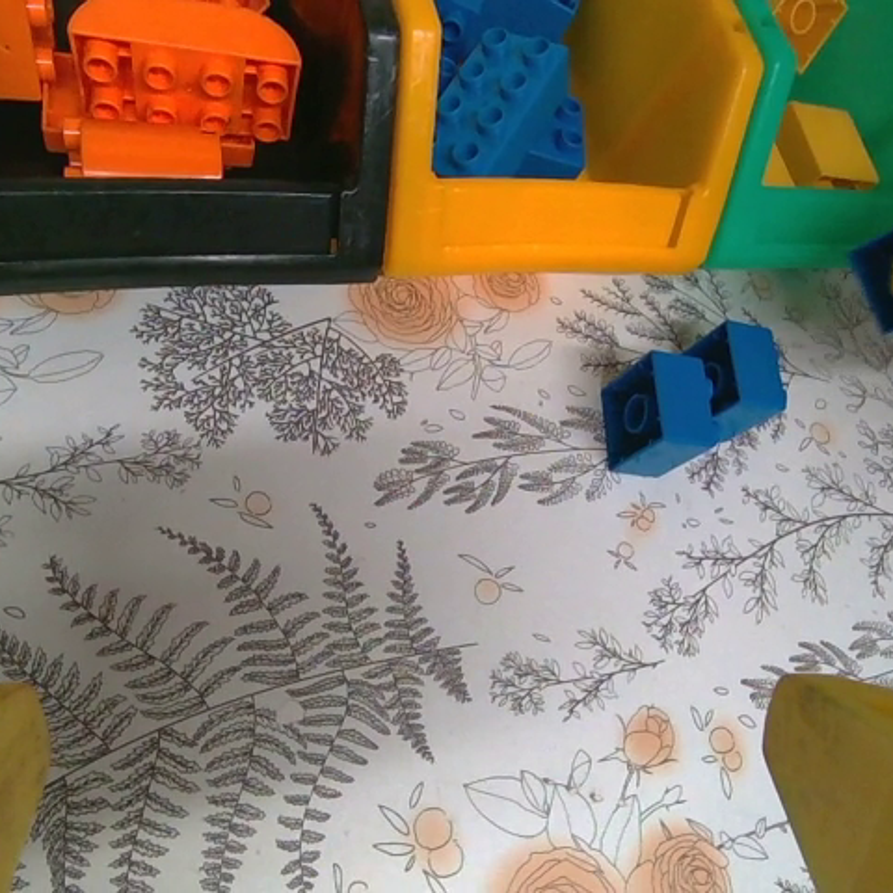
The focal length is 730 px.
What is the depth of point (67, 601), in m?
0.186
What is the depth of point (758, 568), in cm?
25.1
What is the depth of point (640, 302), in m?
0.281
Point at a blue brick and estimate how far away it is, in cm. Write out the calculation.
Location: (503, 93)
Edge pixels: (453, 80), (538, 134)
Size in the image = sqrt((538 - 453)**2 + (134 - 80)**2) = 101 px
True size ~ 3.4 cm
Depth = focal length * true size / size in the image = 730 * 3.4 / 101 = 24.6 cm
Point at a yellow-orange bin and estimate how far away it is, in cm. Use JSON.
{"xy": [665, 69], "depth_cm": 25.0}
